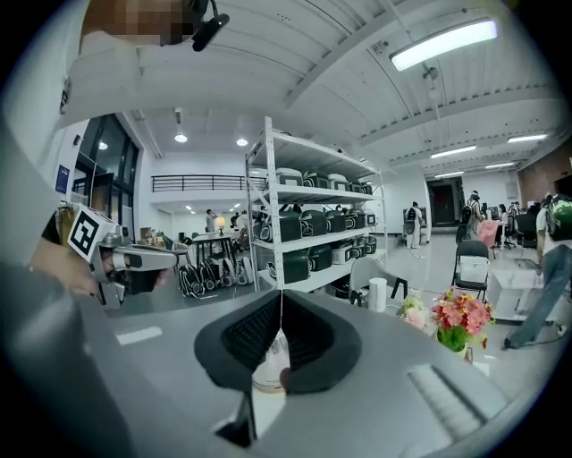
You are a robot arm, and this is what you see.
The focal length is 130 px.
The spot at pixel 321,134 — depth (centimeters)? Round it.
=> 205cm
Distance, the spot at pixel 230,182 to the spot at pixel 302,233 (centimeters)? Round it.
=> 649cm
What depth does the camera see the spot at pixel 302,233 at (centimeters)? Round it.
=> 127cm
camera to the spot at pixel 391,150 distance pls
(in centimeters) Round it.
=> 281cm
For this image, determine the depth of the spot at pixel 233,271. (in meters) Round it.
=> 1.91m
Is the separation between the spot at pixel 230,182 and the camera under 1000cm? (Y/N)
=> Y
